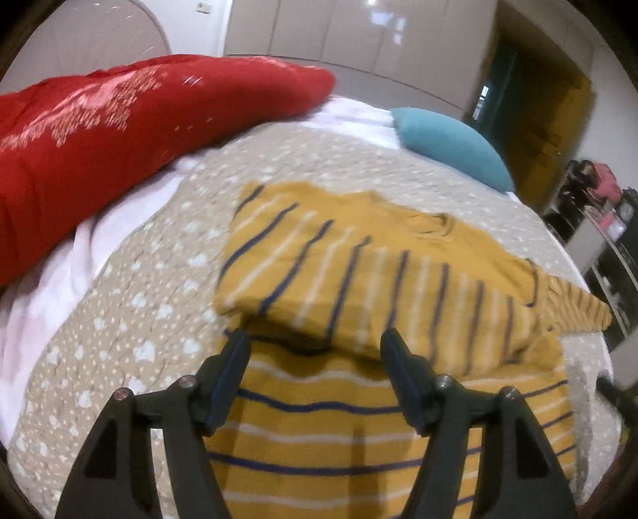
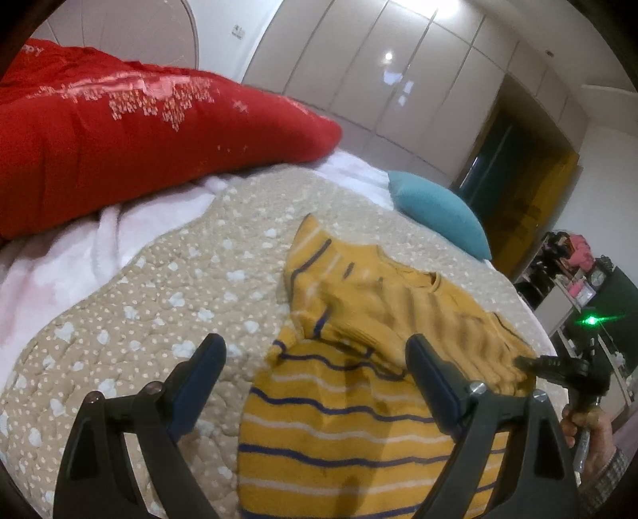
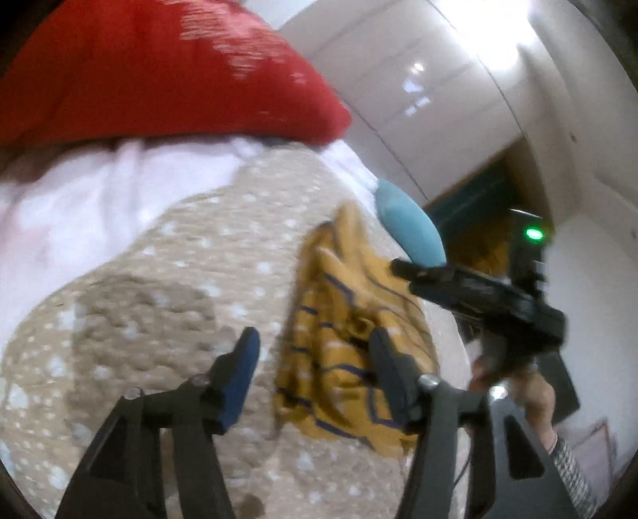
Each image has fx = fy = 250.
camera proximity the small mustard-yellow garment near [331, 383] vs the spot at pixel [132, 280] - The spot at pixel [132, 280]
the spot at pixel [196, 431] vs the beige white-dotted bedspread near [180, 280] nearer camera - The spot at pixel [196, 431]
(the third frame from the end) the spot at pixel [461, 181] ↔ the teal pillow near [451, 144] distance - 18 cm
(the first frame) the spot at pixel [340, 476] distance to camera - 10 cm
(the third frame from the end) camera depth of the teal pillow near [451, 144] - 56 cm
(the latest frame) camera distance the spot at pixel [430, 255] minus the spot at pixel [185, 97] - 66 cm
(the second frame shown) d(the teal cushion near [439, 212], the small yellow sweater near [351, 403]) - 71 cm
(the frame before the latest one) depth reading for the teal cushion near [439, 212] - 70 cm
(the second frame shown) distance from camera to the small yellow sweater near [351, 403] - 15 cm
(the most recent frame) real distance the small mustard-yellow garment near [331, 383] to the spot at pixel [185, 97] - 26 cm
